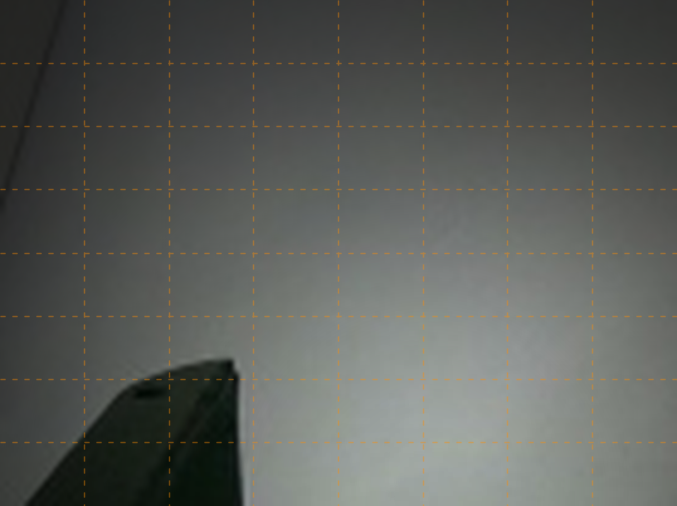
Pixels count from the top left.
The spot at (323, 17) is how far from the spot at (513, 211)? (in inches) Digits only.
2.5
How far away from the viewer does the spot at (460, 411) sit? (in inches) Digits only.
7.0
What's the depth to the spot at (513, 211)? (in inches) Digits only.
7.8
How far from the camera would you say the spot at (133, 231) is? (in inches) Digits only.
8.3
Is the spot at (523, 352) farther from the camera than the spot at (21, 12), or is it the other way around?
spot at (21, 12)
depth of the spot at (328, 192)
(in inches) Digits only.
8.1
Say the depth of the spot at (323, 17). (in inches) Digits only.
9.1
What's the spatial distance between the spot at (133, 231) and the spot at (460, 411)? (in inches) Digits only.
2.9
